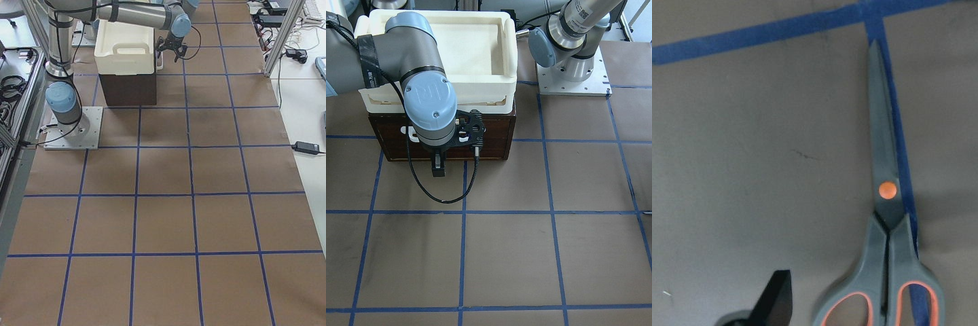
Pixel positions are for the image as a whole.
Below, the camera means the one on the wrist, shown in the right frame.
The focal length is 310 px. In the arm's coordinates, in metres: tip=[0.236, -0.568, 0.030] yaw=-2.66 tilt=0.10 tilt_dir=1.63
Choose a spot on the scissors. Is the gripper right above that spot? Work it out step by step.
Scissors: at (889, 223)
Where the gripper would land: (883, 253)
Error right in the picture ≈ 0.004 m
Error up in the picture ≈ 0.018 m
Picture right, in the arm's axes = (cos(yaw), sin(yaw)) = (cos(-2.66), sin(-2.66)) = (-0.886, -0.463)
Picture up, in the arm's axes = (-sin(yaw), cos(yaw)) = (0.463, -0.886)
Move = error right × picture right + error up × picture up = 0.004 × (-0.886, -0.463) + 0.018 × (0.463, -0.886) = (0.005, -0.018) m
Target = tip + move = (0.236, -0.568) + (0.005, -0.018) = (0.241, -0.586) m
Length of the move = √(0.005² + (-0.018)²) = 0.019 m
Lined up (within 0.02 m)? 0.019 < 0.02, so yes
